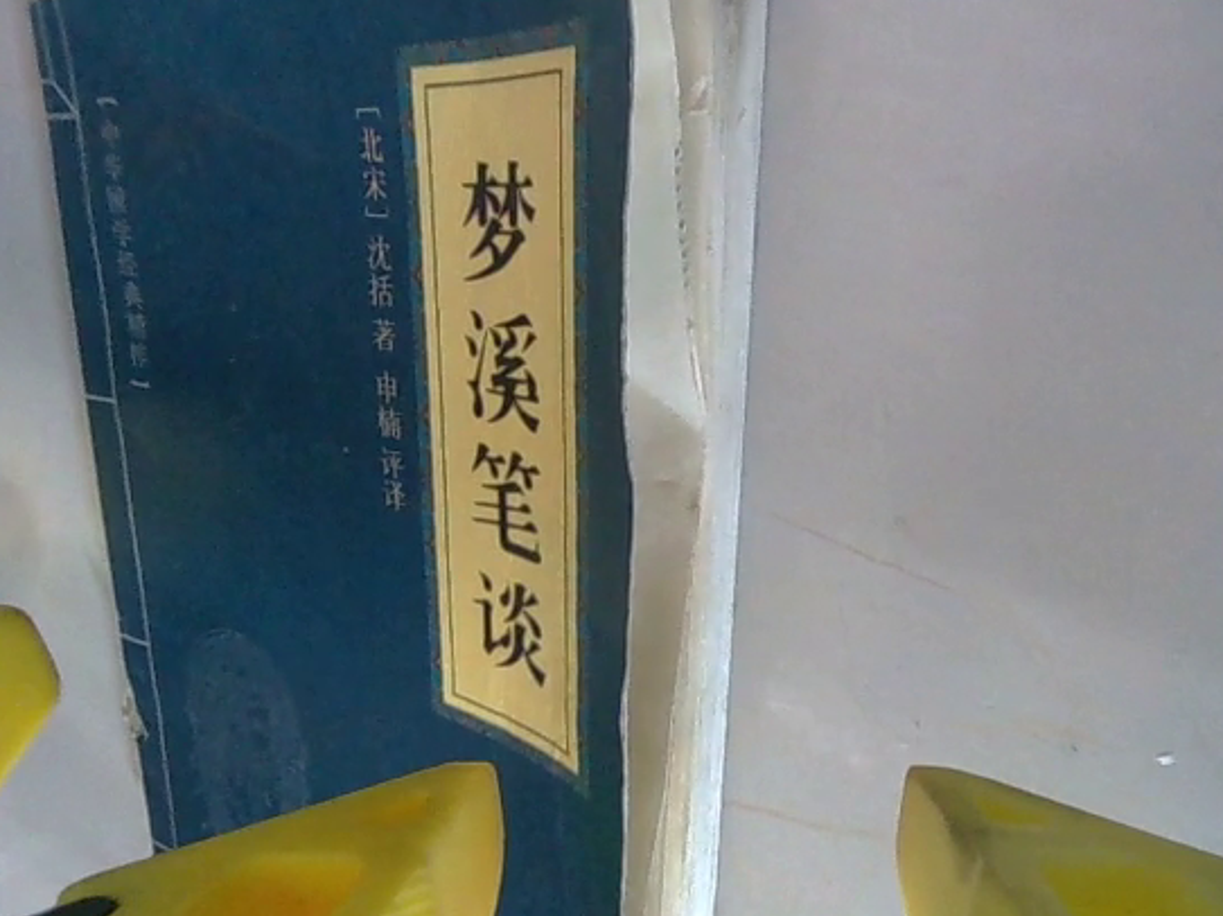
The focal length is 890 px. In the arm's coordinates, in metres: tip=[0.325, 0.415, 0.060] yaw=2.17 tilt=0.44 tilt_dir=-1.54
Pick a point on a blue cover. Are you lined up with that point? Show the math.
Blue cover: at (208, 93)
Going straight down, the gripper lands at: (795, 667)
Gap right in the image ≈ -0.095 m
Gap up in the image ≈ 0.083 m
Image right, in the arm's axes = (cos(yaw), sin(yaw)) = (cos(2.17), sin(2.17)) = (-0.564, 0.826)
Image up, in the arm's axes = (-sin(yaw), cos(yaw)) = (-0.826, -0.564)
Move = gap right × image right + gap up × image up = -0.095 × (-0.564, 0.826) + 0.083 × (-0.826, -0.564) = (-0.015, -0.125) m
New position = tip + move = (0.325, 0.415) + (-0.015, -0.125) = (0.310, 0.290) m
Distance to move = √((-0.015)² + (-0.125)²) = 0.126 m
Lined up (within 0.02 m)? 0.126 ≥ 0.02, so no
